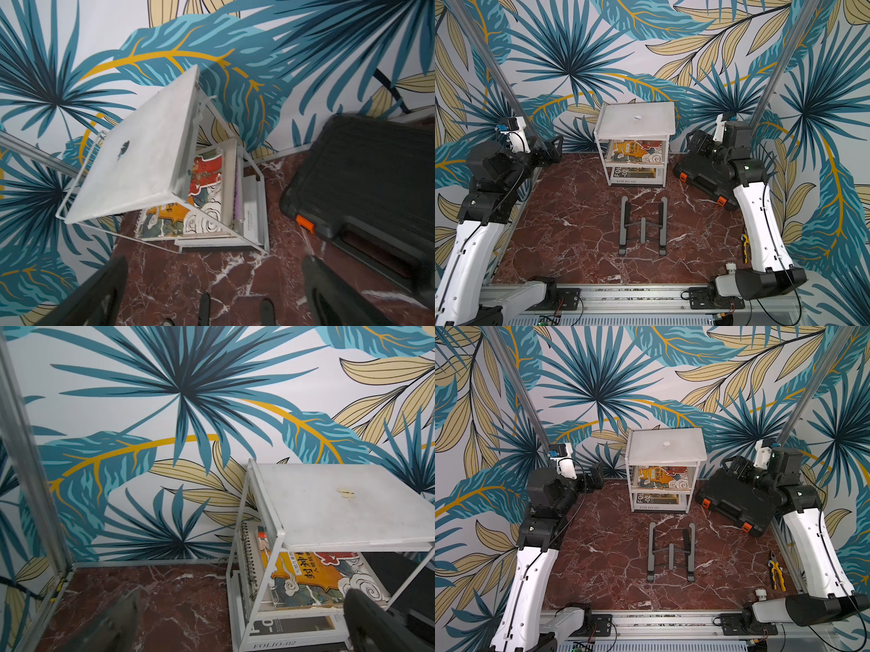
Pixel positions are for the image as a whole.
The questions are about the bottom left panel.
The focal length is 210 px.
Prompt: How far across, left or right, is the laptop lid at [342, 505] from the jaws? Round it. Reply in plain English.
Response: 17 centimetres right, roughly.

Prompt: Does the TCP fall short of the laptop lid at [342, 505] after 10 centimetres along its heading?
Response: Yep

